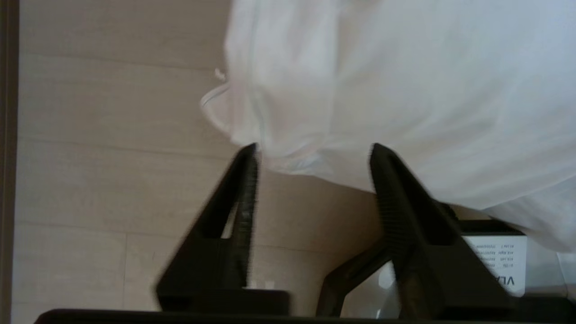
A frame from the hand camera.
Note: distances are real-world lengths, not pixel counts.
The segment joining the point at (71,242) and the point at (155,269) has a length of 20.9 centimeters.
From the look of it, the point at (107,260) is 71.3 centimeters from the camera.
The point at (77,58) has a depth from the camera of 63.7 centimeters.
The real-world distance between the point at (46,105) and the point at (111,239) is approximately 33.5 centimeters.
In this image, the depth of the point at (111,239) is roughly 70.3 centimeters.
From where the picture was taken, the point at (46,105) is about 64.5 centimeters away.
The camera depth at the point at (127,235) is 70.1 centimeters.
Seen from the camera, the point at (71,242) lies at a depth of 70.0 centimeters.
